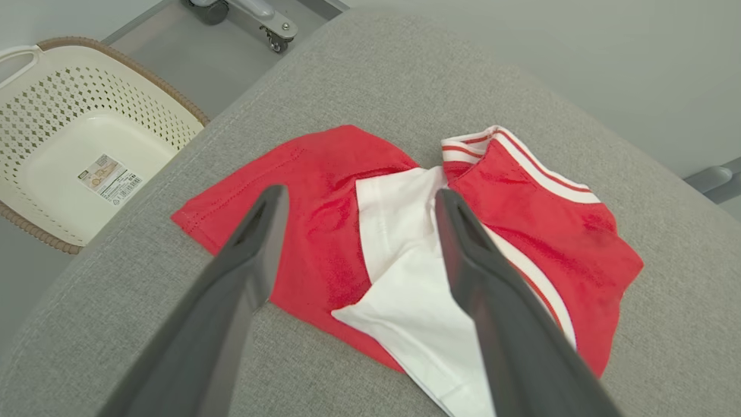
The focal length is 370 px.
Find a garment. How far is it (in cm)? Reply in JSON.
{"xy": [540, 222], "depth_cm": 22.6}
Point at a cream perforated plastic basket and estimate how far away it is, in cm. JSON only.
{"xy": [1, 146], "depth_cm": 47.6}
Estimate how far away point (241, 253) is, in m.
0.08
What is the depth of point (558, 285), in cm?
20.9
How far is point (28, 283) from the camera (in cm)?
47.2
